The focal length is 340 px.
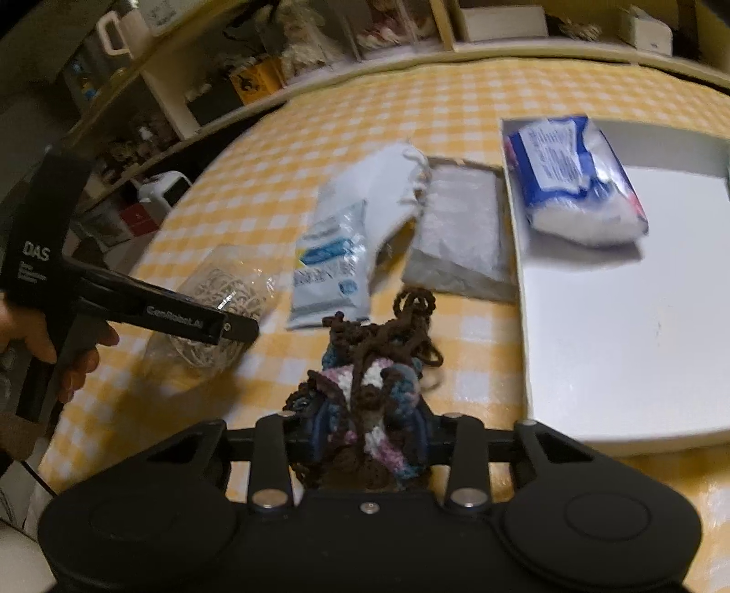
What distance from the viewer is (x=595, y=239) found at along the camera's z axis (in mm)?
188

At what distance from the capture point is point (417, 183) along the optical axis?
0.867ft

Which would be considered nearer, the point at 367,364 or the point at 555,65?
the point at 367,364

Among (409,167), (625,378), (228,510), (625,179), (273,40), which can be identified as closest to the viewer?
(228,510)

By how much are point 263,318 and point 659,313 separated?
293mm

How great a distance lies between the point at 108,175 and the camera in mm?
972

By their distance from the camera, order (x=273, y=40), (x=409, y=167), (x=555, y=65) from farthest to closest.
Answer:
(x=273, y=40) → (x=555, y=65) → (x=409, y=167)

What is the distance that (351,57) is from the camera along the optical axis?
58.9 centimetres

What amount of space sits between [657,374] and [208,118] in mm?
1016

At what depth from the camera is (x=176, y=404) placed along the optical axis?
236mm

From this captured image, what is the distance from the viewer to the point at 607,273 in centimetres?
18.9

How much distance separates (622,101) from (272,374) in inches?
21.01

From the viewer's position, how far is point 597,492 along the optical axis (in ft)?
0.162

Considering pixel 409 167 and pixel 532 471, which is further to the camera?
pixel 409 167

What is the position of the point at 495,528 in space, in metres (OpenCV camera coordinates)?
(0.021, 0.036, 0.047)

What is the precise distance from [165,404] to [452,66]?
632 millimetres

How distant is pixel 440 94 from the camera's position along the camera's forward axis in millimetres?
403

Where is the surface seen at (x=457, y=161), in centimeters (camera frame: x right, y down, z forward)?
(7.7, -14.1, 27.8)

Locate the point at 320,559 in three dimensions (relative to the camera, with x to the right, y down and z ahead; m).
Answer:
(-0.008, 0.037, 0.042)

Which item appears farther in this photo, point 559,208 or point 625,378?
point 559,208

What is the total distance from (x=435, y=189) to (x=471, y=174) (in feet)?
0.127

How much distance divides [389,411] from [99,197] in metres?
1.510

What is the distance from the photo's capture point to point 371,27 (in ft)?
1.705
